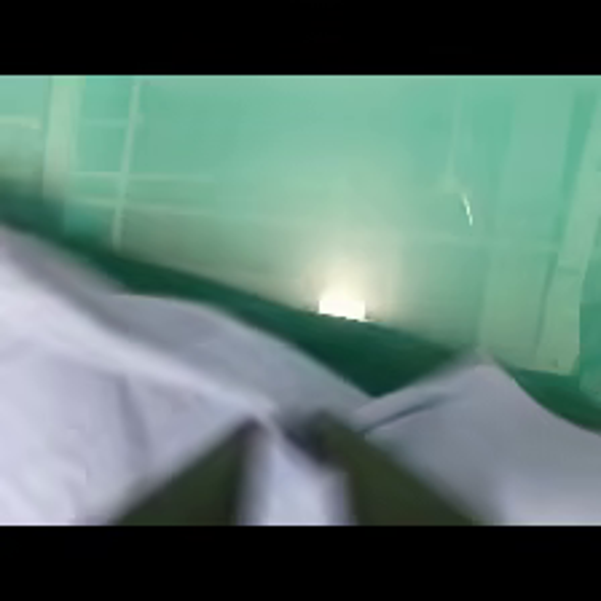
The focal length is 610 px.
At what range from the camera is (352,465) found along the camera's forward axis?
12.9cm

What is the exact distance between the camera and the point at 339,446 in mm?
141

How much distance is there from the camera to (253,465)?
13.5cm

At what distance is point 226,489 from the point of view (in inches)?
4.66

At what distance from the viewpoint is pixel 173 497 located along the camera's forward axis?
0.375 ft

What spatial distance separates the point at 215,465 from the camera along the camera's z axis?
12.9 centimetres

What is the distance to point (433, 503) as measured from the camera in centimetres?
11.1

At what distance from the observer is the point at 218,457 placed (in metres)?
0.133

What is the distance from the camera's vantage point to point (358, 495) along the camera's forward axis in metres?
0.120
